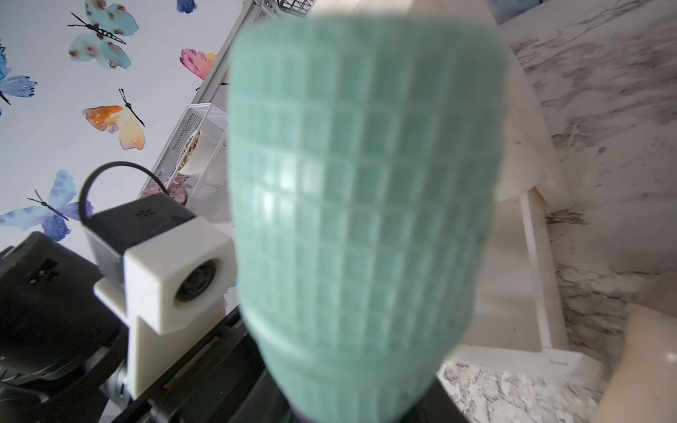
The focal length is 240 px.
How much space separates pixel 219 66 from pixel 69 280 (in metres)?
0.604

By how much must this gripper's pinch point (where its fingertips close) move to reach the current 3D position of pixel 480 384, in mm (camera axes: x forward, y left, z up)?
(149, -145, -118)

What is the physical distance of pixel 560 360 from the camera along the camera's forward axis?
15.3 cm

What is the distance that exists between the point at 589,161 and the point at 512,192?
0.115 metres

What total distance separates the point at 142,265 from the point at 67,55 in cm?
73.4

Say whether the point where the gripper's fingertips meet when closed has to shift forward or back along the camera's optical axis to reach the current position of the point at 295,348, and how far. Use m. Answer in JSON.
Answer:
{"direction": "back", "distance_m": 0.040}

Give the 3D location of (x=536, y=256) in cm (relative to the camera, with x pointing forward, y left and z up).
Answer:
(18.5, -15.4, -3.4)

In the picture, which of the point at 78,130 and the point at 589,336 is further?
the point at 78,130

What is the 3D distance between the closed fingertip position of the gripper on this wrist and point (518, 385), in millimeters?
233

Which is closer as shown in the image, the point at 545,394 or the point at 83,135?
the point at 545,394

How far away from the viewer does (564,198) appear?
234 millimetres

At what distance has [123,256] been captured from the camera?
0.070m

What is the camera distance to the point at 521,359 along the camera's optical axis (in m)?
0.167

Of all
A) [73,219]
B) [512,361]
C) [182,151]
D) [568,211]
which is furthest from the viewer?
[73,219]

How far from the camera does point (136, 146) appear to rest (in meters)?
0.555

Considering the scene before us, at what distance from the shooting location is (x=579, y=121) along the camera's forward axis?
0.267 m

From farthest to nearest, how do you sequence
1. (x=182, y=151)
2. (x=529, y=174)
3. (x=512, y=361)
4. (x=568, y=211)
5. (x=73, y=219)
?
(x=73, y=219)
(x=182, y=151)
(x=568, y=211)
(x=529, y=174)
(x=512, y=361)

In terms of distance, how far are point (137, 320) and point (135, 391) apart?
56 millimetres

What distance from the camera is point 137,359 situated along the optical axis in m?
0.096

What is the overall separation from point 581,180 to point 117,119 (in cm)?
82.8

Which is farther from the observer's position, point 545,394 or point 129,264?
point 545,394

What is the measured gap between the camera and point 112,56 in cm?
52.1

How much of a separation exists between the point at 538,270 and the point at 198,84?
2.397ft

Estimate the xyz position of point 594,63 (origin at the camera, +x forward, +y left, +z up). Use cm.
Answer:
(27.8, -30.1, 16.1)

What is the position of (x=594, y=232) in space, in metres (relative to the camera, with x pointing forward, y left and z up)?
(0.221, -0.238, -0.020)

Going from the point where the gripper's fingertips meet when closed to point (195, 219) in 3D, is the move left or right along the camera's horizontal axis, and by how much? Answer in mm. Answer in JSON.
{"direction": "left", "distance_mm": 55}

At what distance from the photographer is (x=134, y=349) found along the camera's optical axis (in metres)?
0.092
